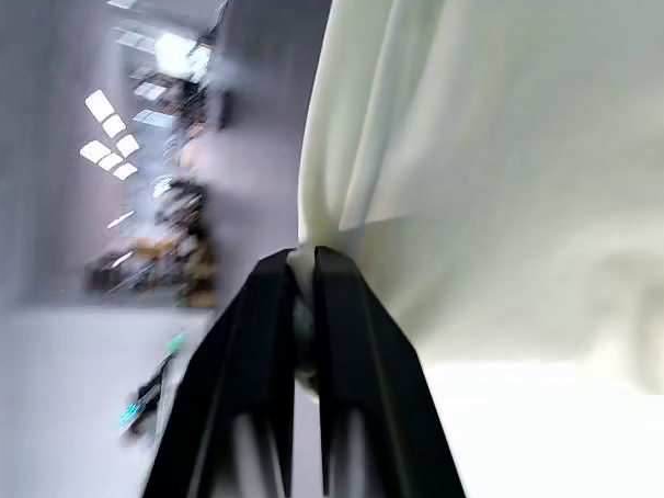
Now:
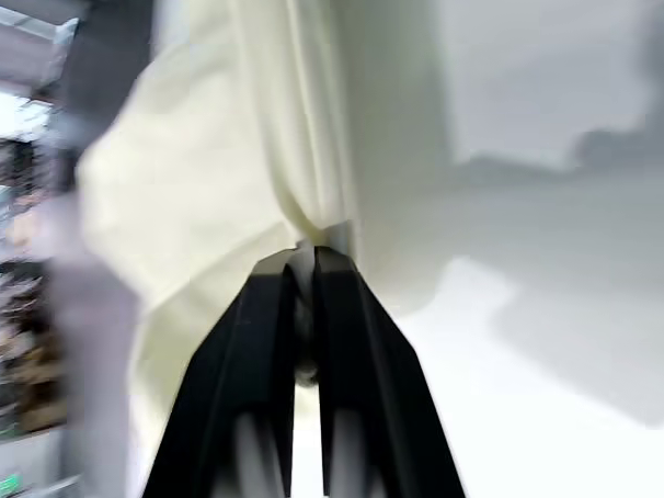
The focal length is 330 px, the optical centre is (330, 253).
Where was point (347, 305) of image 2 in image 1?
on the gripper
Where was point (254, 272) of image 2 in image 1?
on the gripper
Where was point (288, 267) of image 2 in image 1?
on the gripper
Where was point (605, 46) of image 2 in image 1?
out of view
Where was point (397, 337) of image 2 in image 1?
on the gripper
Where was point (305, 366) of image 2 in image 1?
on the gripper
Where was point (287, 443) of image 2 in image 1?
on the gripper
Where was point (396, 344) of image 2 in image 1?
on the gripper
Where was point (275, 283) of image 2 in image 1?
on the gripper
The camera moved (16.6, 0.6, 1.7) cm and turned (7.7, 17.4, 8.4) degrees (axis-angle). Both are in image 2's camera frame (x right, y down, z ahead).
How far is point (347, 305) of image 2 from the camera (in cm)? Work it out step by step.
In image 1: it moves with the camera, so can't triangulate
Depth ≈ 6.7 cm
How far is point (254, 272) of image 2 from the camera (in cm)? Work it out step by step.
In image 1: it moves with the camera, so can't triangulate
Depth ≈ 7.5 cm
